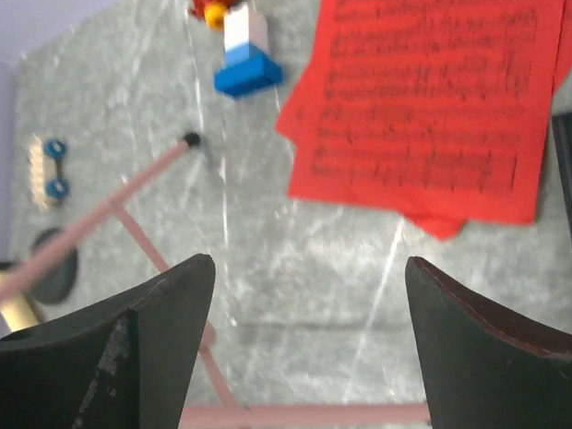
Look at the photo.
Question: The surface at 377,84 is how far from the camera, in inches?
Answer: ~13.6in

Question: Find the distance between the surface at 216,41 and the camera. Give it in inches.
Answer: ~18.5in

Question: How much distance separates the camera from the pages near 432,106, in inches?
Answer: ~12.4in

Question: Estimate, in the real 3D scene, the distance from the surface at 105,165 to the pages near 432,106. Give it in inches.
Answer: ~17.9in

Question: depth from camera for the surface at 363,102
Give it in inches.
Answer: ~13.9in

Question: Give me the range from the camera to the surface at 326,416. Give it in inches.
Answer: ~10.0in

